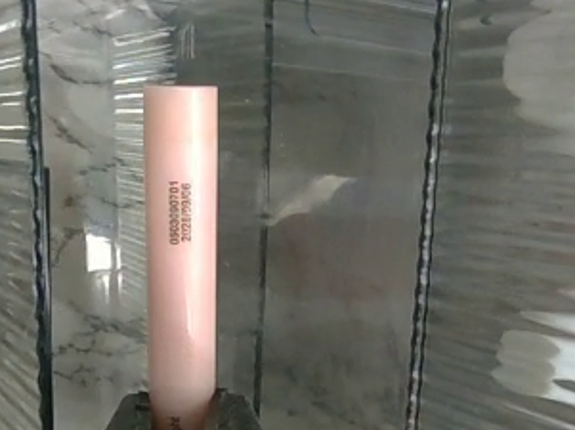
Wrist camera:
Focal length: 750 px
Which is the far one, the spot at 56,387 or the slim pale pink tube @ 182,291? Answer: The spot at 56,387.
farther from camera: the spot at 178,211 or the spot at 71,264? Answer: The spot at 71,264.
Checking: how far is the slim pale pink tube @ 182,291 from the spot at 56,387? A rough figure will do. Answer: 11 cm.
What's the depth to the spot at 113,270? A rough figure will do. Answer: 23 cm.
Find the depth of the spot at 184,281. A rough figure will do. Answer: 13 cm.
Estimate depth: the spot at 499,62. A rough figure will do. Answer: 14 cm.
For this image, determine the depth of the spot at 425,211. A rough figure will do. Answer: 15 cm.
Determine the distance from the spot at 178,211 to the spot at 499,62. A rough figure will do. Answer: 6 cm.
